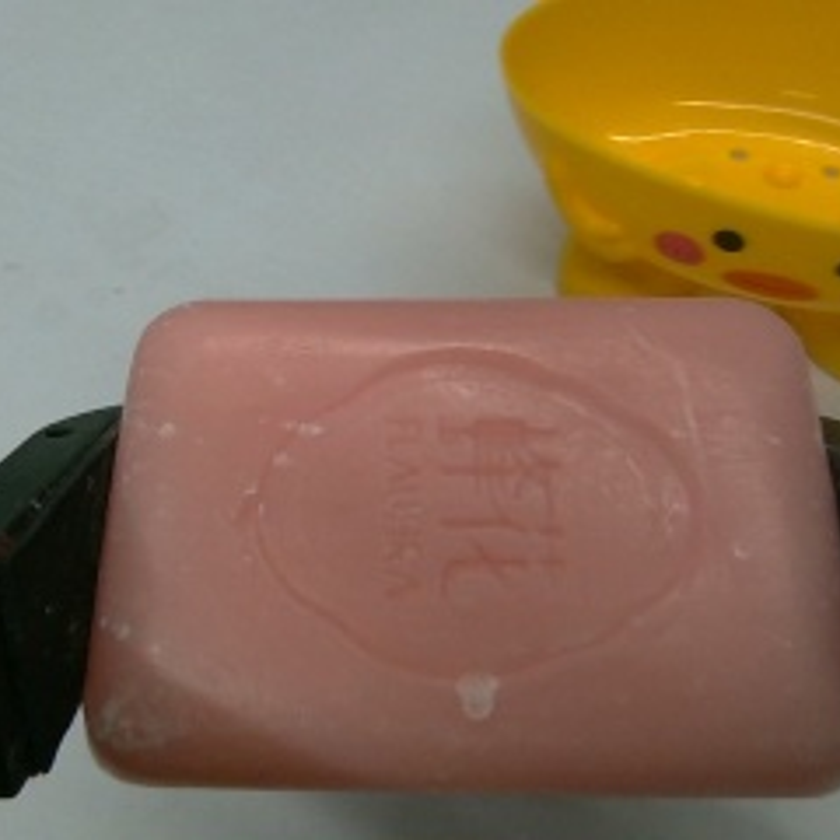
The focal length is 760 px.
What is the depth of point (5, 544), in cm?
6.6
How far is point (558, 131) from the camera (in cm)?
14.3
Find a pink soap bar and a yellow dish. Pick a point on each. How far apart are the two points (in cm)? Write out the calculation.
Pink soap bar: pixel (474, 572), depth ≈ 7.3 cm
Yellow dish: pixel (834, 159), depth ≈ 16.9 cm
Difference in the image plane ≈ 11.7 cm
Depth difference = 16.9 - 7.3 = 9.6 cm
Straight-line distance = √(difference in the image plane² + depth difference²) = √(11.7² + 9.6²) = 15.1 cm
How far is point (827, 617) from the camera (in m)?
0.072
